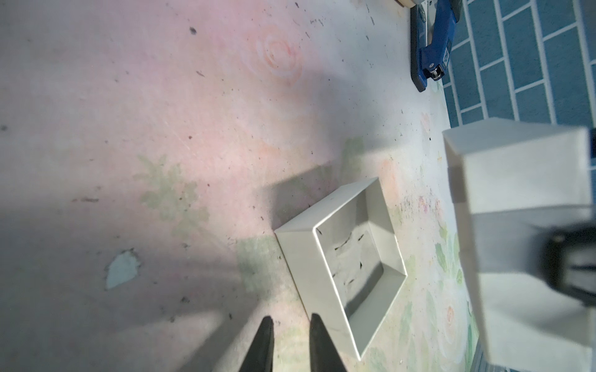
Q1. At what distance from the camera does the spot at pixel 93,295 appear? I need it in centimetres. A rough figure will do.
A1. 7 cm

Q2. Farther one, the spot at pixel 367,216 or the spot at pixel 114,75?
A2. The spot at pixel 367,216

Q3. How far away from the viewer does the spot at pixel 164,180 sit? I need it in centimetres. A rough figure will do.
A3. 8 cm

Q4. How far is the spot at pixel 259,347 away from the spot at pixel 124,269? I need it in centimetres. A rough figure will do.
A4. 5 cm

